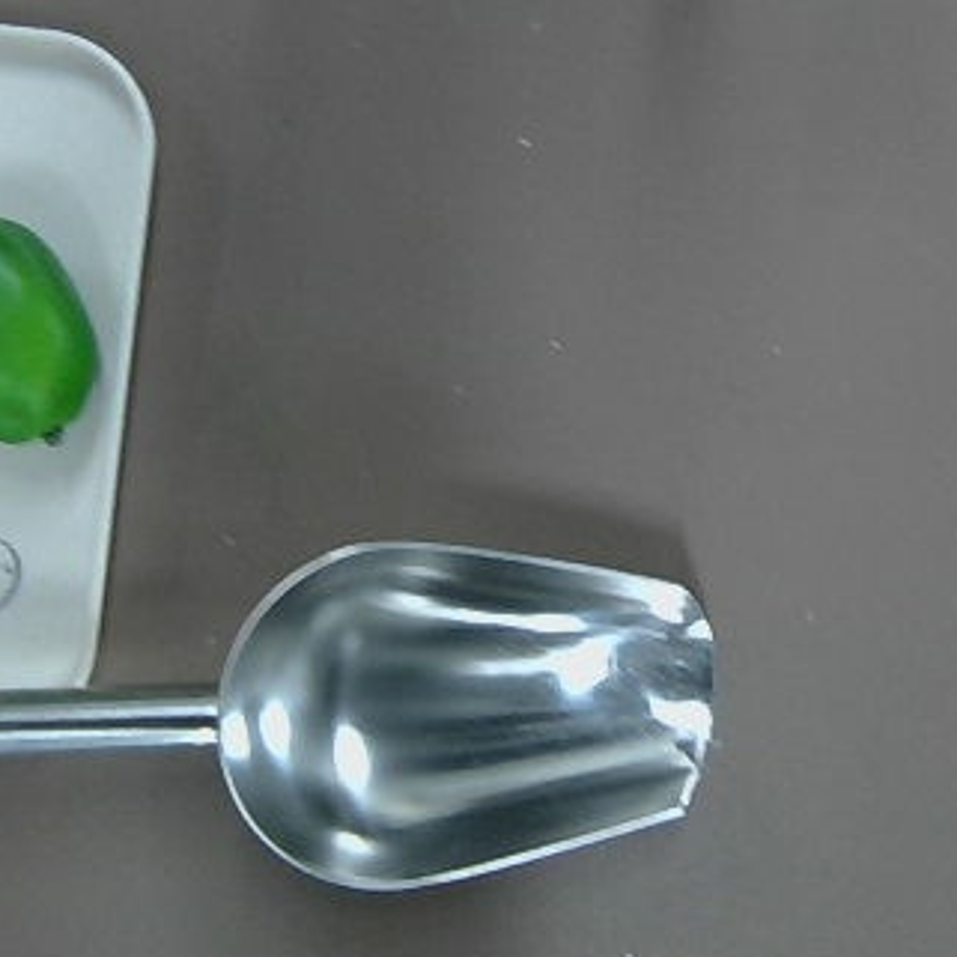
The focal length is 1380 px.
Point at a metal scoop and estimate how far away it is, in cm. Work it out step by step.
Location: (436, 714)
Edge pixels: (292, 576), (292, 863)
Size in pixels = 863 − 576 = 287 px
Actual size ≈ 8.0 cm
Distance from the camera = focal length × actual size ÷ size in pixels = 1380 × 8.0 ÷ 287 = 38.5 cm
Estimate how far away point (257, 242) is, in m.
0.44
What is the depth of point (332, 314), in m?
0.44
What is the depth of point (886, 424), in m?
0.43
